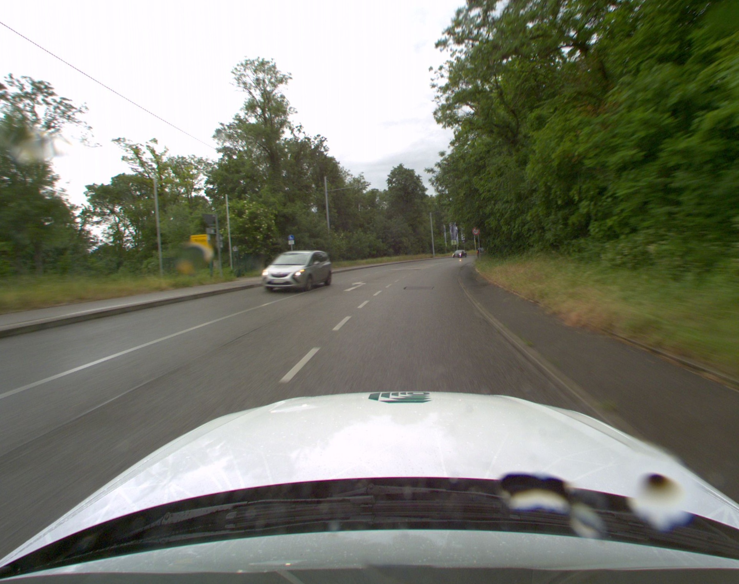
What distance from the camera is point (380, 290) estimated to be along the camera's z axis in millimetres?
14874

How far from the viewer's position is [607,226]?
933cm

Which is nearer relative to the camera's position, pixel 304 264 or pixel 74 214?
pixel 304 264

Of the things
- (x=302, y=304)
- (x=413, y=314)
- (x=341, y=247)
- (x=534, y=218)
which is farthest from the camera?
(x=341, y=247)

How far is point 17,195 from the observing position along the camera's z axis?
16.5m

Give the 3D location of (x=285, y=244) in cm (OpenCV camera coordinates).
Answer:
(-703, -407, 3189)

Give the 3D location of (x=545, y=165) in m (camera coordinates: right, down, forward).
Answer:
(4.68, -3.29, 9.28)

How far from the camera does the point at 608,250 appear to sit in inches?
339

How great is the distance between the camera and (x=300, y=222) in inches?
1330

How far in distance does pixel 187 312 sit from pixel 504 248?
2003cm

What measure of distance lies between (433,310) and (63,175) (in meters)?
18.1

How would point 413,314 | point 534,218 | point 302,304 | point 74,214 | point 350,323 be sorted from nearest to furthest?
point 350,323 → point 413,314 → point 302,304 → point 534,218 → point 74,214

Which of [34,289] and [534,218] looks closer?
[534,218]

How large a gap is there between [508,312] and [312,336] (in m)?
4.41

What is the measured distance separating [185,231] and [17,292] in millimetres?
25673

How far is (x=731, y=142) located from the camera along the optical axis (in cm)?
599

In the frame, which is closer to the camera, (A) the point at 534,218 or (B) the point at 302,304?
(B) the point at 302,304

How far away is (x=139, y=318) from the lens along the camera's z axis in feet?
30.8

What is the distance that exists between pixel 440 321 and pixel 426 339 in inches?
69.9

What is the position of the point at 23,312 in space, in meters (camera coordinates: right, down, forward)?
(-9.04, 0.49, 10.55)

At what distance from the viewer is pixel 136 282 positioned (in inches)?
729

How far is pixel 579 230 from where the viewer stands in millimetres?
12357

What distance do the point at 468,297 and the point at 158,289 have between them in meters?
12.5
